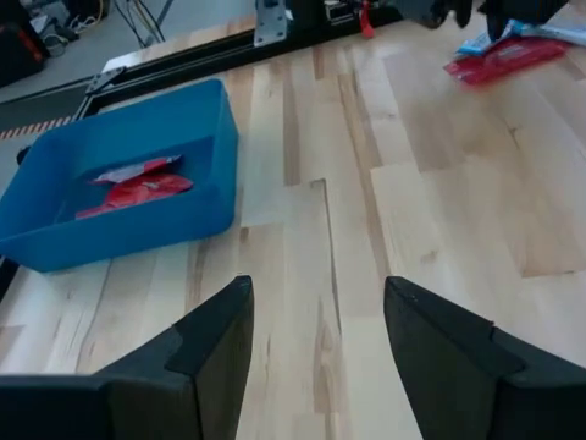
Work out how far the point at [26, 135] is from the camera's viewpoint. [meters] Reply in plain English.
The point at [26, 135] is at a depth of 2.701 m.

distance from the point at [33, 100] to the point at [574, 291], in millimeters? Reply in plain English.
The direct distance between the point at [33, 100] and the point at [574, 291] works out to 3697 mm.

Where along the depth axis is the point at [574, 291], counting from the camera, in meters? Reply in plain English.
The point at [574, 291] sits 0.265 m from the camera.

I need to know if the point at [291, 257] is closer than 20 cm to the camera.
no

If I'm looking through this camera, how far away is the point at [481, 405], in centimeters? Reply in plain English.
The camera is separated from the point at [481, 405] by 6.3 cm.

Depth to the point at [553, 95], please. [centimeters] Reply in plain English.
The camera sees the point at [553, 95] at a depth of 38.3 cm.

